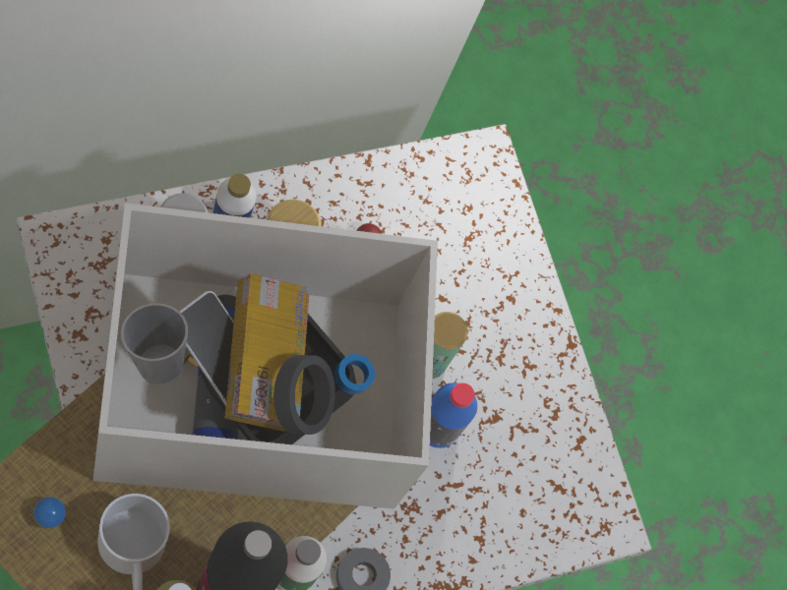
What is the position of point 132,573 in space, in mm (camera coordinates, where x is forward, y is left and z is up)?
(2178, 332, -354)

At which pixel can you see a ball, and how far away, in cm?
[49, 512], 216.7 cm

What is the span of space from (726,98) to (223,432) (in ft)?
6.21

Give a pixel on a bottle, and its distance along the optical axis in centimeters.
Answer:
(451,413), 223.1 centimeters

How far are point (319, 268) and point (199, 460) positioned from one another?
1.066 ft

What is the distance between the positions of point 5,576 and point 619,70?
1674 mm

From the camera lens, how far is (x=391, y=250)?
2220 millimetres

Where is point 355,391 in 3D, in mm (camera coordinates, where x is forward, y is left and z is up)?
(2177, 48, -123)

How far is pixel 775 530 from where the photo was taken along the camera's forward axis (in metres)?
3.41

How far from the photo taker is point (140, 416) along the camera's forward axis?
2.27 m

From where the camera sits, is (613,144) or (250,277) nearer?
(250,277)

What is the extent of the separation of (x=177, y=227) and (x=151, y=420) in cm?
27.1

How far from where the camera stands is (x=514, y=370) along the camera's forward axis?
7.882 ft

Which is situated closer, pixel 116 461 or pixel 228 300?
pixel 116 461

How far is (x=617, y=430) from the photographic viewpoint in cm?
341.9

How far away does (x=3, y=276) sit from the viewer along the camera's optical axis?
301.0 centimetres

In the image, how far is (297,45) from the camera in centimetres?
250.7

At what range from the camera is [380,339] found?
2.38 m

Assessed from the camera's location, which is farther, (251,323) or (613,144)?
(613,144)
